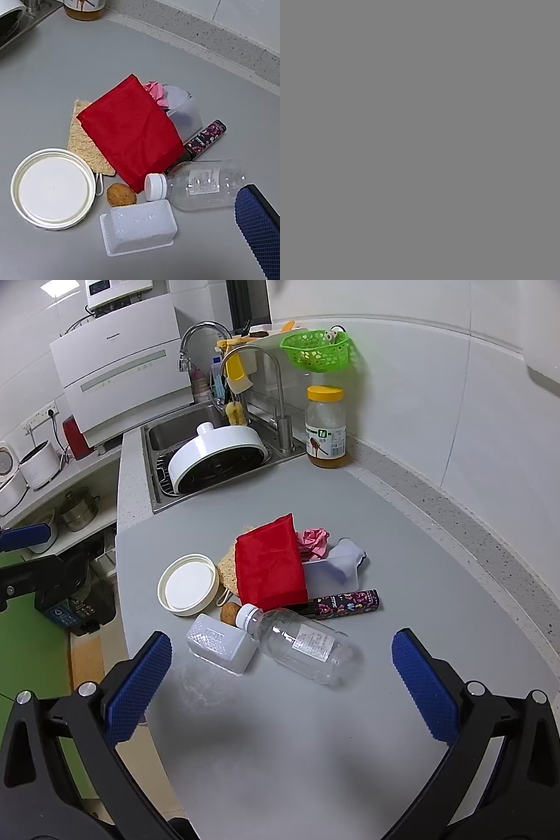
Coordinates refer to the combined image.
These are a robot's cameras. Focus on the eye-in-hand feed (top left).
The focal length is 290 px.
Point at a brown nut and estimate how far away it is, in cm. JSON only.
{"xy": [121, 195], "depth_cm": 32.7}
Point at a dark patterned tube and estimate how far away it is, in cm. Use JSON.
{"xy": [204, 137], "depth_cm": 39.2}
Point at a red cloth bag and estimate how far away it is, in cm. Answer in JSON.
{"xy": [134, 132], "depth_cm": 35.3}
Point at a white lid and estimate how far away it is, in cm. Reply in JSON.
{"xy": [54, 189], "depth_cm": 31.7}
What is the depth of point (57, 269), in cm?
27.0
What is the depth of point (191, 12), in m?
0.548
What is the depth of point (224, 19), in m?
0.523
